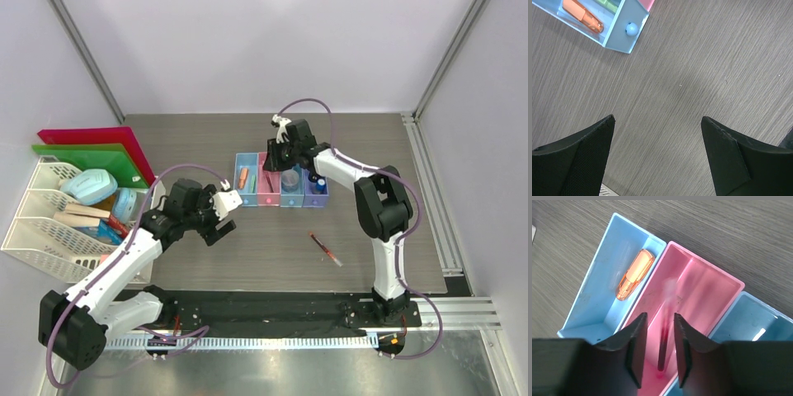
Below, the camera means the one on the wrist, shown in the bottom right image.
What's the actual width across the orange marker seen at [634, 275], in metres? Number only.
0.024

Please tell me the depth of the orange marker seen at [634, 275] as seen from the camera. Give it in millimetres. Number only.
223

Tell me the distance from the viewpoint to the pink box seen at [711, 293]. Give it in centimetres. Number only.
19.6

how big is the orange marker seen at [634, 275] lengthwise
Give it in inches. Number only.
3.4

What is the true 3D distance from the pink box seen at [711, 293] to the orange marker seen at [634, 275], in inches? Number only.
4.2

